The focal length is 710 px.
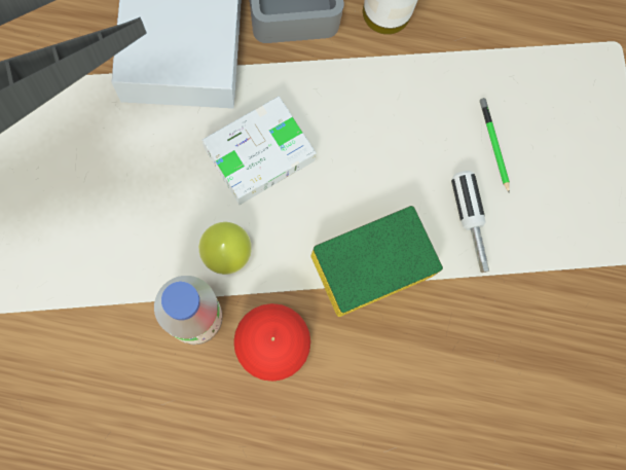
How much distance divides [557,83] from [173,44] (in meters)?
0.408

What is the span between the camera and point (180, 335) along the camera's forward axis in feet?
1.945

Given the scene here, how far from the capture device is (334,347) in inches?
27.45

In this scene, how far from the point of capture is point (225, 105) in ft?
2.410

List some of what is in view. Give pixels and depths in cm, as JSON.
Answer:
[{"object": "pen", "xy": [494, 143], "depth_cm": 74.8}, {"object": "box", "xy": [259, 150], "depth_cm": 70.7}, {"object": "screwdriver", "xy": [471, 212], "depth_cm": 71.1}]

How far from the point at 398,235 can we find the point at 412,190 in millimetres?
74

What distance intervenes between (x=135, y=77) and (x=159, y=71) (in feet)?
0.081

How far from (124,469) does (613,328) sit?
499 millimetres

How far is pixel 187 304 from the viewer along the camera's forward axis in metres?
0.560

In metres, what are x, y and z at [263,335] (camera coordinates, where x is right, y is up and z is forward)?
(-0.044, -0.090, 0.629)

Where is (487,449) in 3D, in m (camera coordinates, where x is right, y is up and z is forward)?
(0.168, -0.207, 0.686)

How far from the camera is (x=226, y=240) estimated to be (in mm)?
660

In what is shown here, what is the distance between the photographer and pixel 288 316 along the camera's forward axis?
2.111ft

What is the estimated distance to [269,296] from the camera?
70.3 cm

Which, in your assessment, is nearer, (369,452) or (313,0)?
(369,452)

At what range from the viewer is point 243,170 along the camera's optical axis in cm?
70.1
